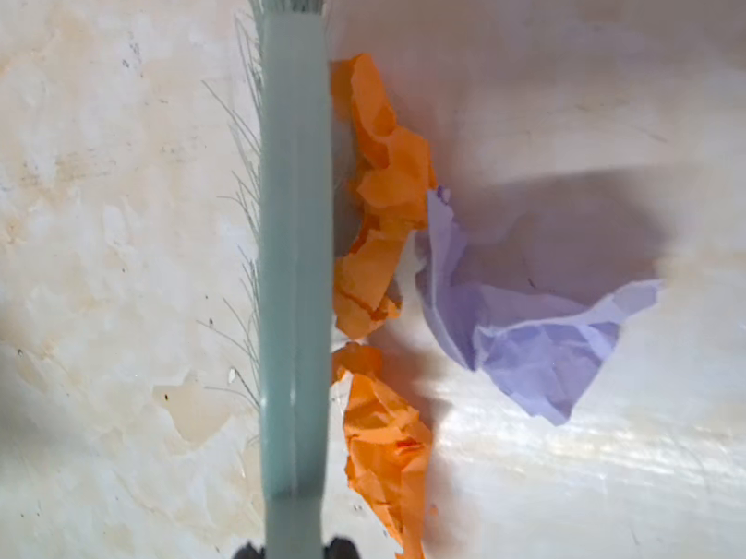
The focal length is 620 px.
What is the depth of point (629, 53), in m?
0.148
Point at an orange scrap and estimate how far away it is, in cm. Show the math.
Location: (390, 440)
Edges: (348, 480), (426, 470)
Size in pixels = sqrt((426 - 348)**2 + (480 - 470)**2) = 79 px
Actual size ~ 2.5 cm
Distance from the camera = focal length * actual size / size in pixels = 620 * 2.5 / 79 = 19.6 cm
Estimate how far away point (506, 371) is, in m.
0.176
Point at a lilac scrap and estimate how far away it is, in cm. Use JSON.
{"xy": [537, 339], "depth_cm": 16.9}
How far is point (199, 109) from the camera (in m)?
0.224
